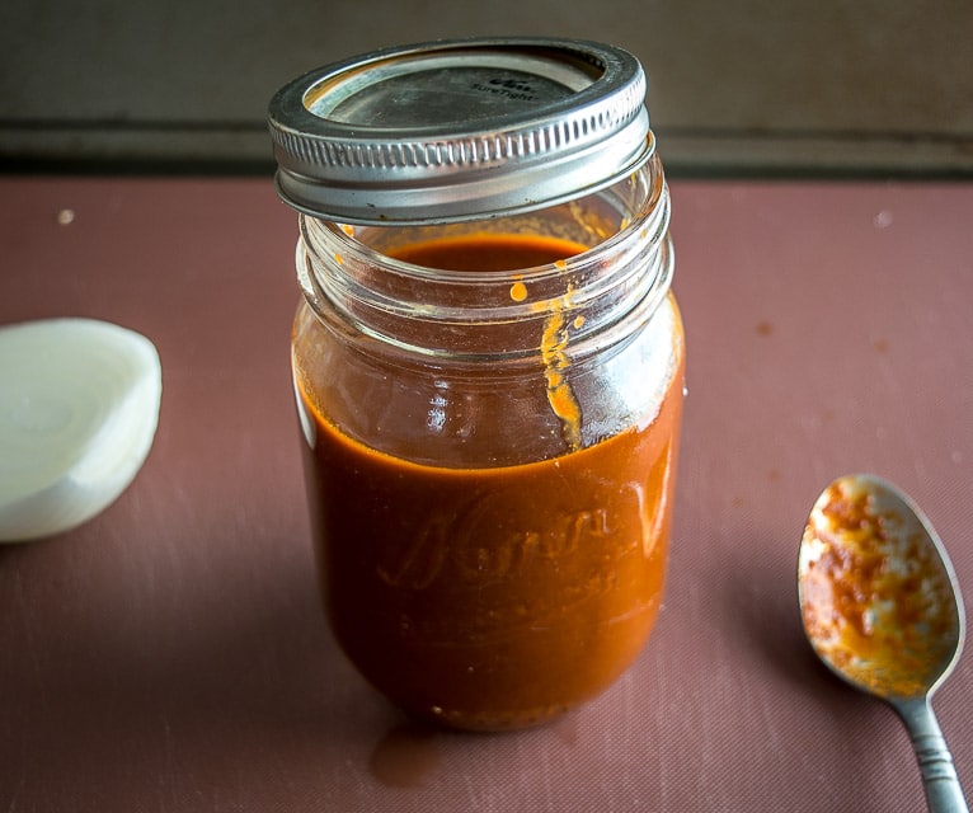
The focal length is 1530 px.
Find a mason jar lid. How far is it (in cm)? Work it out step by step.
Pixel: (460, 128)
Edges: (277, 151), (647, 109)
Span in the image = √((647 - 277)² + (151 - 109)²) = 372 px
Physical span ≈ 6.8 cm
Depth = focal length × physical span / span in the image = 1530 × 6.8 / 372 = 28.0 cm
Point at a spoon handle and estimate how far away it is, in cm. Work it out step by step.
Pixel: (932, 757)
Edges: (911, 700), (953, 812)
Span in the image = √((953 - 911)² + (812 - 700)²) = 120 px
Physical span ≈ 2.6 cm
Depth = focal length × physical span / span in the image = 1530 × 2.6 / 120 = 33.1 cm
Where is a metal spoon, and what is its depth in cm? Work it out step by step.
Pixel: (884, 611)
Edges: (844, 477), (950, 812)
Span in the image = √((950 - 844)² + (812 - 477)²) = 351 px
Physical span ≈ 8.6 cm
Depth = focal length × physical span / span in the image = 1530 × 8.6 / 351 = 37.5 cm
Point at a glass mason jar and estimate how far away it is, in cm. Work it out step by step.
Pixel: (493, 442)
Edges: (478, 727), (518, 41)
Span in the image = √((518 - 478)² + (727 - 41)²) = 687 px
Physical span ≈ 14.2 cm
Depth = focal length × physical span / span in the image = 1530 × 14.2 / 687 = 31.6 cm
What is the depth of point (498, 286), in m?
0.29
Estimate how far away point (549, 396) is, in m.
0.31
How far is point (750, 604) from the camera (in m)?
0.39
